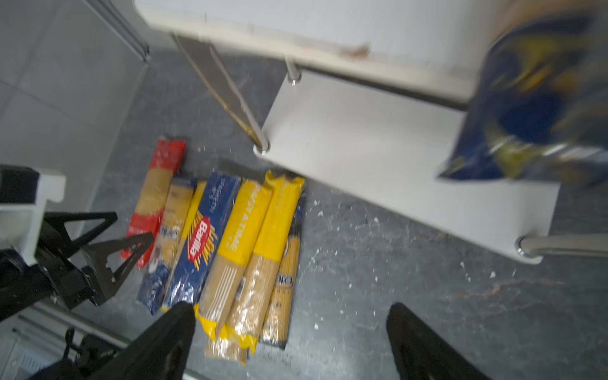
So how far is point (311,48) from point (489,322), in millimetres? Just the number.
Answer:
493
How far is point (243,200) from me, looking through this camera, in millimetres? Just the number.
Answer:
428
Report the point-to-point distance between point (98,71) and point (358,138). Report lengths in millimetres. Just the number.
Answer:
738
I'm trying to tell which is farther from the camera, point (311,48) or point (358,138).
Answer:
point (358,138)
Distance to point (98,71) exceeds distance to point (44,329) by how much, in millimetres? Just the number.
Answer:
90
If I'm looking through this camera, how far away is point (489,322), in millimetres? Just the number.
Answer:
360
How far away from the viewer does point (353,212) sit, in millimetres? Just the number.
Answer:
440
